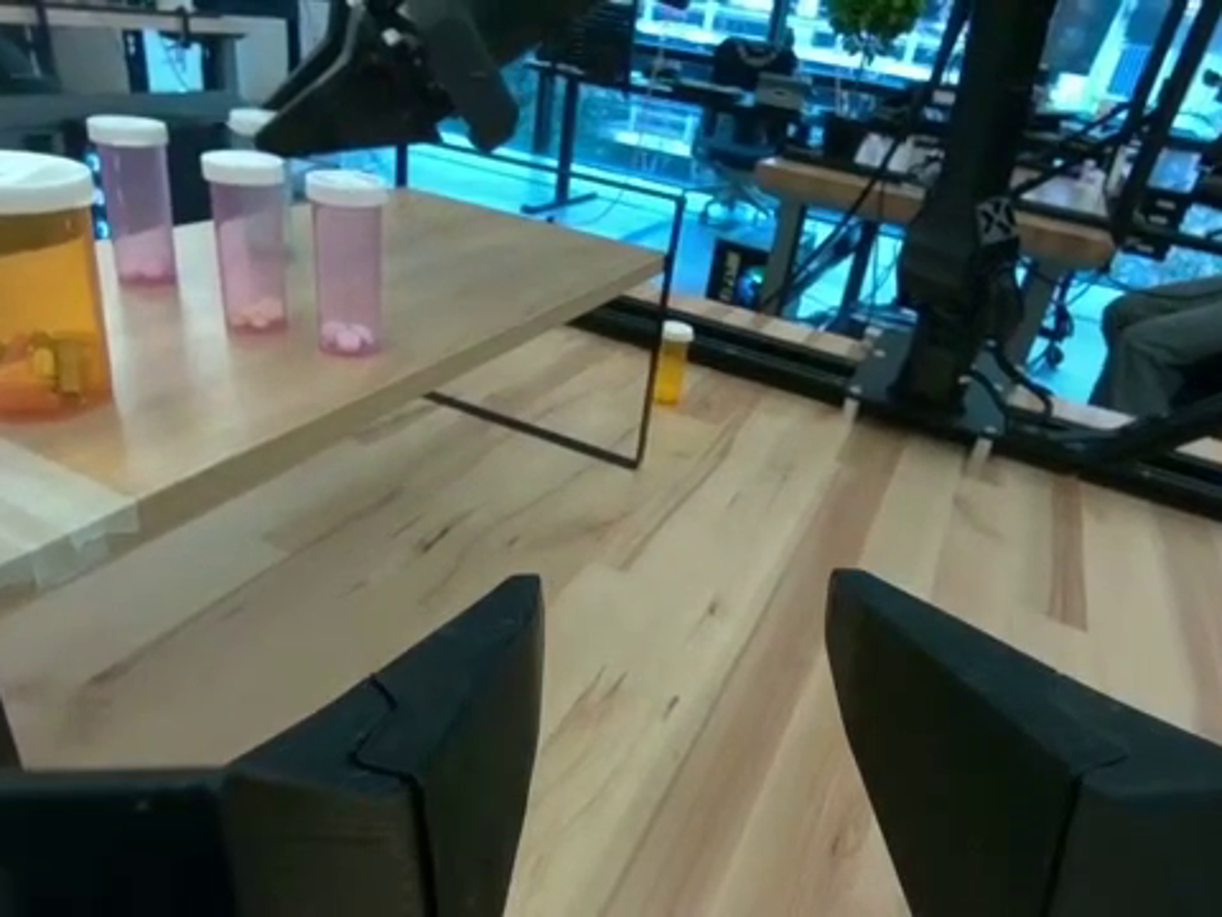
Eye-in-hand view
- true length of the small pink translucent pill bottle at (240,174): 64 millimeters
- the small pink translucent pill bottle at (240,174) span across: 23 millimeters
